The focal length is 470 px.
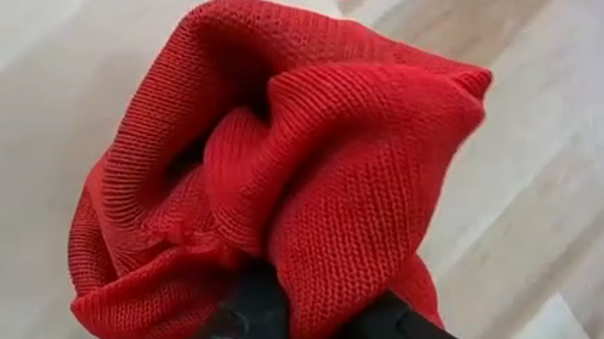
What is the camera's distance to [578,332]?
196mm

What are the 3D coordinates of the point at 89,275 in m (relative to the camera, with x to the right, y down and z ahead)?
(-0.047, 0.023, 0.096)

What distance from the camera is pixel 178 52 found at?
8.7 cm

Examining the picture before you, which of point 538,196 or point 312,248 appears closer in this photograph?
point 312,248

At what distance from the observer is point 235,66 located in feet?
0.290

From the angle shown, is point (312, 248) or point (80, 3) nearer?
point (312, 248)

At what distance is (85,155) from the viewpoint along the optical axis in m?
0.115

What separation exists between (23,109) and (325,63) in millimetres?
78

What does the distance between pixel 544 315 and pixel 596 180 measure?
56 mm

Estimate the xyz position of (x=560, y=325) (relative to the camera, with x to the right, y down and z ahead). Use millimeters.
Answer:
(102, 62, 191)

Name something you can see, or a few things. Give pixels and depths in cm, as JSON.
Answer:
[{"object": "bunched knit wad", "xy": [279, 149], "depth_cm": 7.8}, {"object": "red cloth", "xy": [311, 271], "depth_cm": 7.4}]

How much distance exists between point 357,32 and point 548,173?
126 millimetres

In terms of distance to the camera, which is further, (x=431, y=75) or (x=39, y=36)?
(x=39, y=36)

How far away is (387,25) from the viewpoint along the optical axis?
148 mm

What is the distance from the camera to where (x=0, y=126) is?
4.18 inches

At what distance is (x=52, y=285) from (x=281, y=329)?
0.078 meters

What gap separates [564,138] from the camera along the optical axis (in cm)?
18.3

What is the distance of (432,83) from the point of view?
7.9 centimetres
